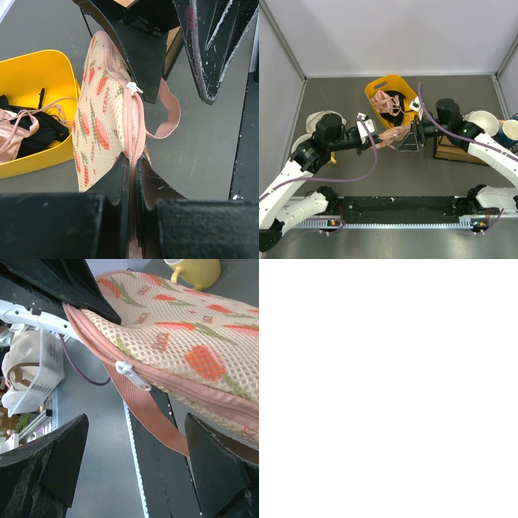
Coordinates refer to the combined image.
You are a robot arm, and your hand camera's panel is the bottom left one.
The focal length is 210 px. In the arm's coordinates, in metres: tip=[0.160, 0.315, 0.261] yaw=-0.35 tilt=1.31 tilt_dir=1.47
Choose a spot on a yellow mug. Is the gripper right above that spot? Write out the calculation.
Yellow mug: pixel (196, 270)
Spot straight below the gripper: (154, 423)
Gap right in the picture ~ -0.019 m (measured parallel to the ground, though from here the point appears right of the landing spot)
Gap up in the picture ~ 0.309 m
Picture right, in the arm's axes = (cos(yaw), sin(yaw)) = (cos(-0.35), sin(-0.35)) = (0.939, -0.343)
Picture up, in the arm's axes = (-sin(yaw), cos(yaw)) = (0.343, 0.939)
Move = gap right * picture right + gap up * picture up = -0.019 * (0.939, -0.343) + 0.309 * (0.343, 0.939) = (0.088, 0.297) m
New position = tip + move = (0.160, 0.315) + (0.088, 0.297) = (0.248, 0.612) m
Length of the move = sqrt(0.088**2 + 0.297**2) = 0.310 m
Lined up (within 0.02 m)? 0.310 >= 0.02, so no
